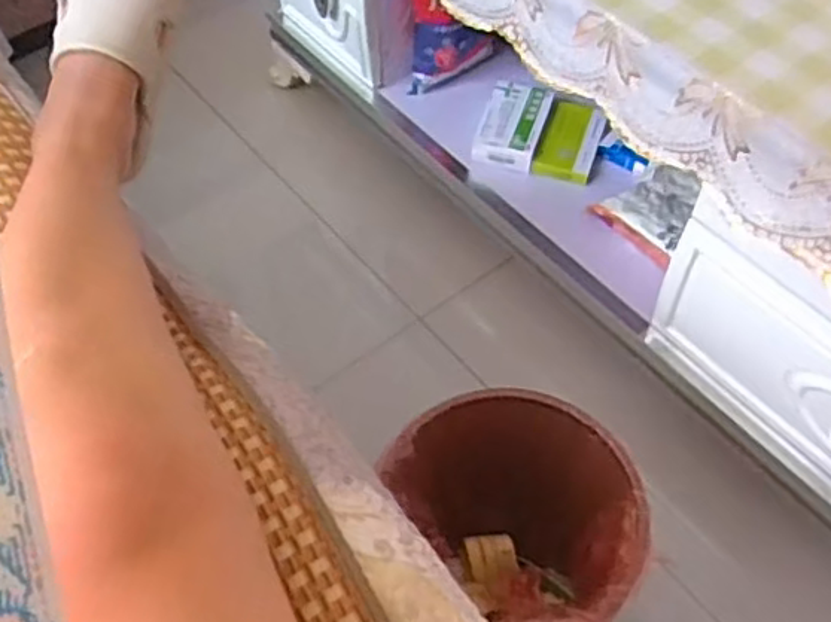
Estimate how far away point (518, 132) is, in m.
1.12
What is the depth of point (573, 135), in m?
1.10
